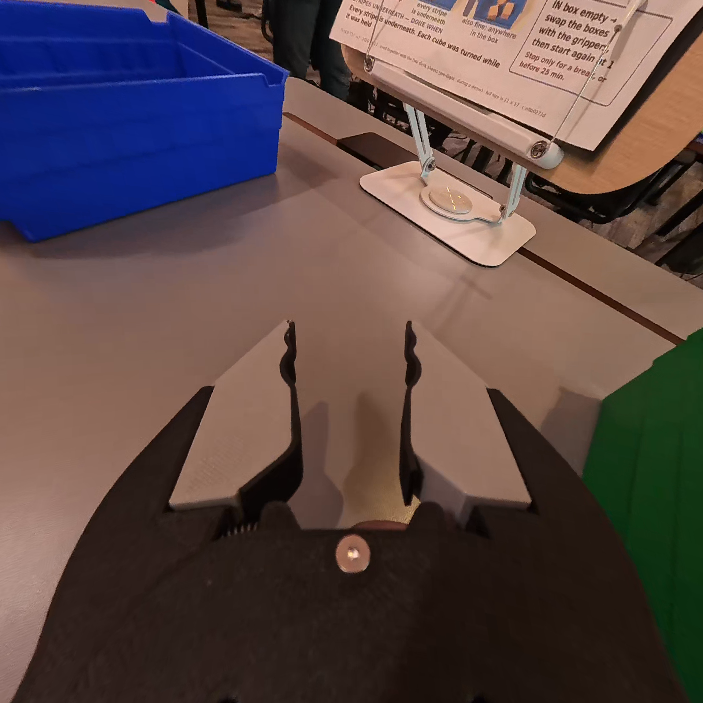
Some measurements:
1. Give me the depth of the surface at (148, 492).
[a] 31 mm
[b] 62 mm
[b]
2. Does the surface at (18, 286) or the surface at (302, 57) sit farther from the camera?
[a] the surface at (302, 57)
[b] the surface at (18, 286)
[a]
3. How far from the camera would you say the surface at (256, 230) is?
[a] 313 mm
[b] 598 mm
[a]
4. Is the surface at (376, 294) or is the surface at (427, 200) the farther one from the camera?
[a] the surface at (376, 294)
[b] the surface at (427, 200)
[b]
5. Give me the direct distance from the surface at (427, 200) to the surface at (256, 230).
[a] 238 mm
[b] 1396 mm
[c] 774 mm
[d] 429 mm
[a]
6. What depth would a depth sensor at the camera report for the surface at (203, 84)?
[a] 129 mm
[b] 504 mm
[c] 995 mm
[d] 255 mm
[d]
